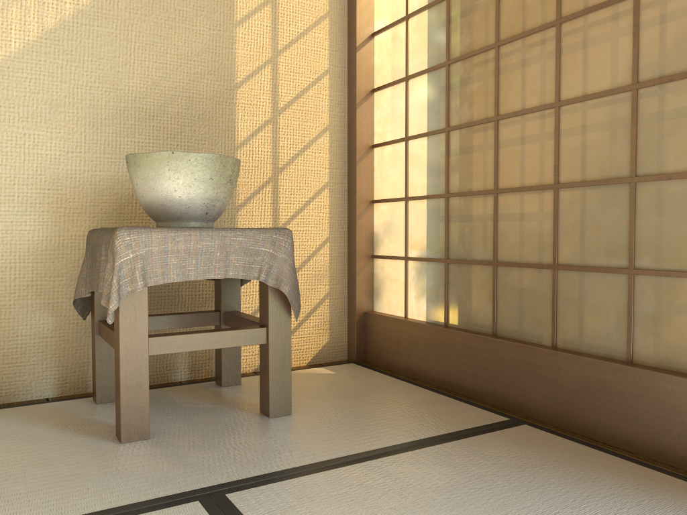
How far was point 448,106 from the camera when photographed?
7.39ft

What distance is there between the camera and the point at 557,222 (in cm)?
183

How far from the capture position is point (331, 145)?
2.67 m

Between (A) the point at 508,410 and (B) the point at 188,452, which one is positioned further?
(A) the point at 508,410

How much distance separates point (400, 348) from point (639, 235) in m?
1.12

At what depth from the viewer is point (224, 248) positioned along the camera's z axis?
1738mm

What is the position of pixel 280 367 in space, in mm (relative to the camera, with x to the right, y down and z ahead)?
(-196, 345, 1861)

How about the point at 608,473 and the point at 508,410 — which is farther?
the point at 508,410

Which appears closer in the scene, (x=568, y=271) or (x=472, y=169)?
(x=568, y=271)

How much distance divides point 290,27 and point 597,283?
1.66 metres

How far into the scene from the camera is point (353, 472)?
143 centimetres

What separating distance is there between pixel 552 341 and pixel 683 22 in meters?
0.95

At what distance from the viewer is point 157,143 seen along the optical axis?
2.28m

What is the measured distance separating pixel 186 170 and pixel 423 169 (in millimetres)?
1010

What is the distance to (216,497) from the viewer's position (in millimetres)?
1293

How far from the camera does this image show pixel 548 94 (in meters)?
1.85

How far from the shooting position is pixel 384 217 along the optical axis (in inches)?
104

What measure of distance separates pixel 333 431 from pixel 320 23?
70.2 inches

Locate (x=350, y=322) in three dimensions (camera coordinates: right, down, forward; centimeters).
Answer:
(3, 30, 272)

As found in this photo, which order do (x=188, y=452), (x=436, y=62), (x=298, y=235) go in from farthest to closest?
(x=298, y=235) → (x=436, y=62) → (x=188, y=452)

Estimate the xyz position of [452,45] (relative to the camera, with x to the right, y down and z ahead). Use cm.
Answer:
(41, -80, 223)

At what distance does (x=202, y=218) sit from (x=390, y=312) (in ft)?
3.44

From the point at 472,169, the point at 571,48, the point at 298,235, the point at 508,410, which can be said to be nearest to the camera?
the point at 571,48
